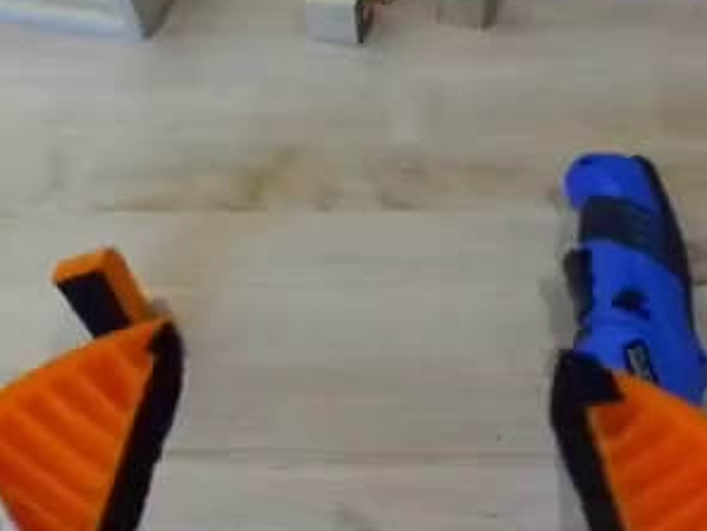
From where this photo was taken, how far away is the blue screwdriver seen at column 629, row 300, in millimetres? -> 372 millimetres
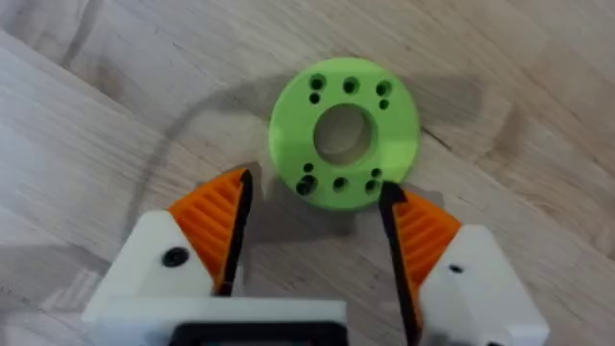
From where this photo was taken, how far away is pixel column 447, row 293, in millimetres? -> 116 millimetres
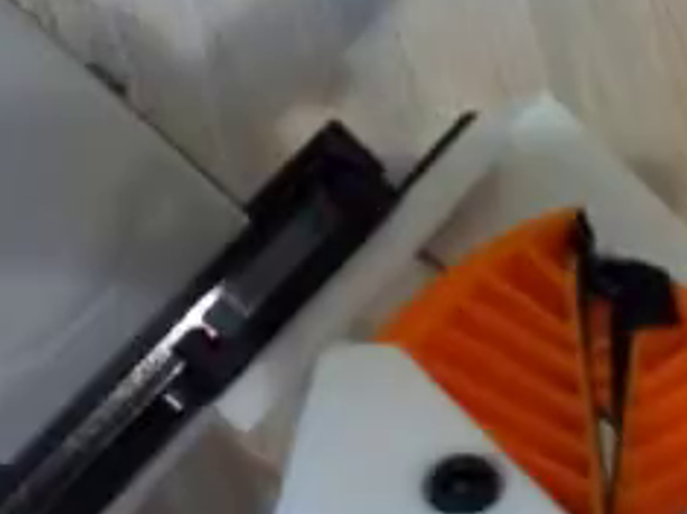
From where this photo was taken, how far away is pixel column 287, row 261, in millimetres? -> 193 millimetres
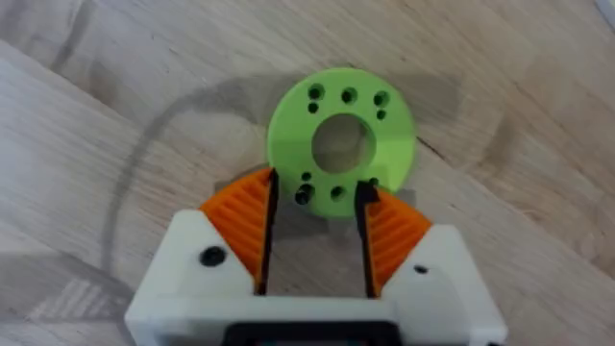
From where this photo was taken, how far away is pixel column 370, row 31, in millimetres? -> 215 millimetres
